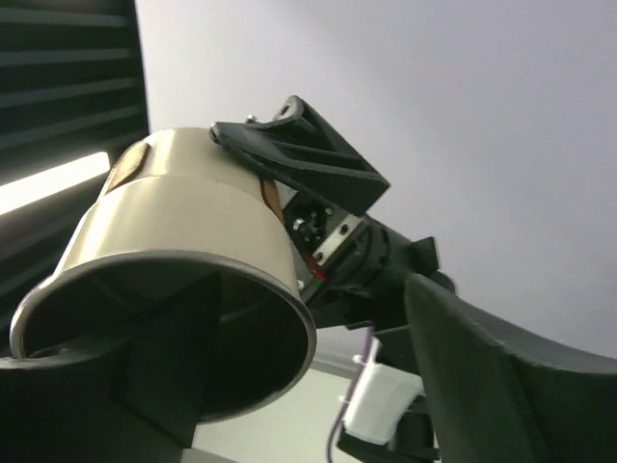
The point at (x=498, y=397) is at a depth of 74 millimetres.
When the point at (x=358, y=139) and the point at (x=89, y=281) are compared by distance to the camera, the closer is the point at (x=89, y=281).
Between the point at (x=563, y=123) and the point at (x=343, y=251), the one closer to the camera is the point at (x=343, y=251).
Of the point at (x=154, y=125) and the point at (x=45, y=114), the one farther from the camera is the point at (x=45, y=114).
